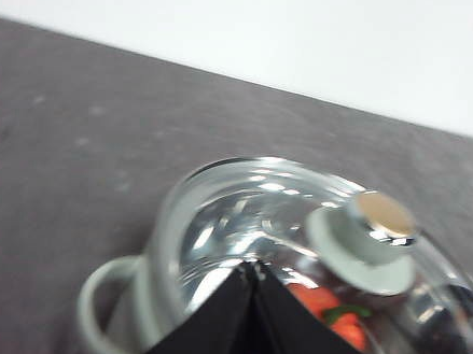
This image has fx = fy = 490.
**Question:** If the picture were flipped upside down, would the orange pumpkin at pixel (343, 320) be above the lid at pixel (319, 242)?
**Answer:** yes

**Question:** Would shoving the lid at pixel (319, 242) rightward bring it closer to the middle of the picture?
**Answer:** no

